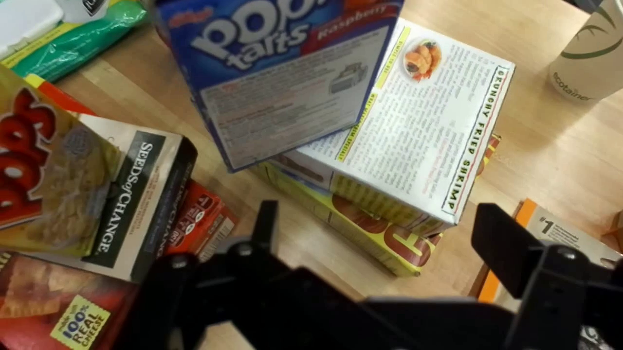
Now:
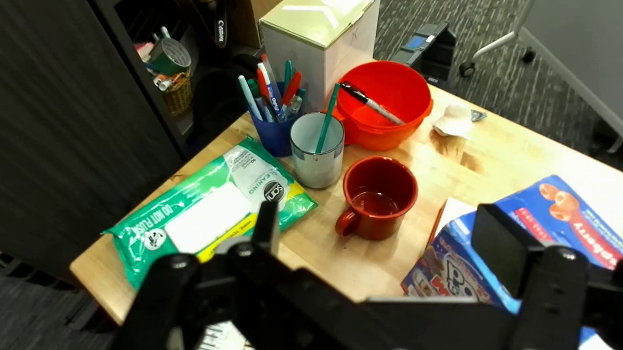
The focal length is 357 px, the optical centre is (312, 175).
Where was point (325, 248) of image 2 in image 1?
[162, 68]
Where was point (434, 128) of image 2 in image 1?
out of view
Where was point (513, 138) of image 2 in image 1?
out of view
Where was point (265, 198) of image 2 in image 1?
[84, 5]
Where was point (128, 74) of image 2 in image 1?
out of view
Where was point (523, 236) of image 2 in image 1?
on the gripper
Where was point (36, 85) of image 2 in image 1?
out of view
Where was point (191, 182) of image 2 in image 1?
out of view
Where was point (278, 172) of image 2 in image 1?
out of view
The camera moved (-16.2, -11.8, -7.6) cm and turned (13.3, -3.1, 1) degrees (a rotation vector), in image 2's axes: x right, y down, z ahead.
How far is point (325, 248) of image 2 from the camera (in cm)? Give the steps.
Match in image 1: (162, 68)
Lens distortion: small
With the camera's turn undone = (162, 68) rotated by (-13.3, 3.1, -1) degrees = (189, 157)
Shift in x = 189 - 325 = -136 px
Pixels from centre = 189 - 312 = -123 px
Depth = (focal length · move right - pixels from centre · move ahead) / shift = (357 · (-16.2) - (-123) · (-7.6)) / (-136) = (-5783.4 - 934.8) / (-136) = -6718.2 / (-136) = 49.4 cm
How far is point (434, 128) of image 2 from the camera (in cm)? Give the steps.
Match in image 1: out of view, so can't triangulate
Estimated depth ≈ 59.8 cm
